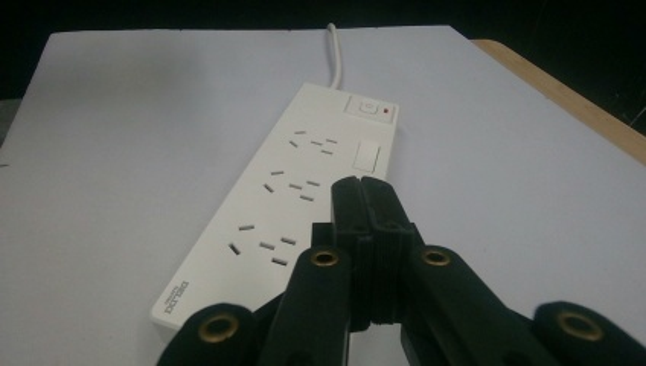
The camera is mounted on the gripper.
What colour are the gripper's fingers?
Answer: The gripper's fingers are black.
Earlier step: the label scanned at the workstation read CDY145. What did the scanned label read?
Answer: CDY145
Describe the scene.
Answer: A power strip lies on a pale, flat surface, with its cord running off toward the far edge. A dark two-fingered gripper reaches in from the bottom of the view with its fingertips together. The background beyond the surface is mostly dark.
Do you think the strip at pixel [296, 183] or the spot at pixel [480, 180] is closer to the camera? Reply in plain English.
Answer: Of the strip at pixel [296, 183] and the spot at pixel [480, 180], the camera is closer to the strip at pixel [296, 183].
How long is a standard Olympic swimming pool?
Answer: A standard Olympic swimming pool is 50 metres long.
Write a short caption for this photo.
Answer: A robot gripper hovers near a power strip on a plain tabletop.
